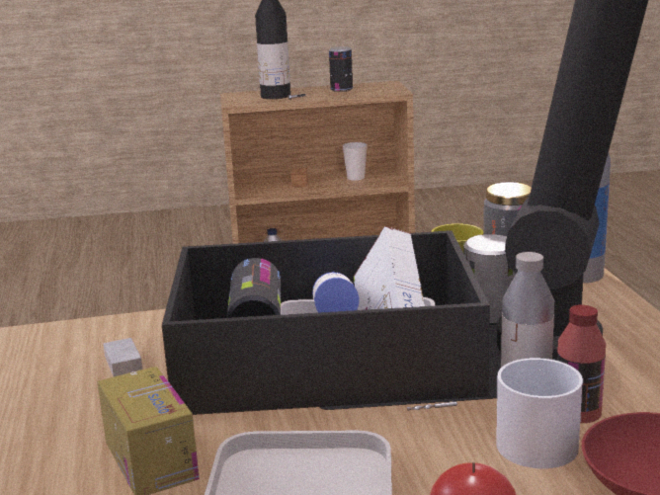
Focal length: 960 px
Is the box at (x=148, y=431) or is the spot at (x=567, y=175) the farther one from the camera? the spot at (x=567, y=175)
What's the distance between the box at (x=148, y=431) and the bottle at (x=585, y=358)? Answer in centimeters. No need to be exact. approximately 48 cm
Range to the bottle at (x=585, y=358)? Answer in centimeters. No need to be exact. approximately 106 cm
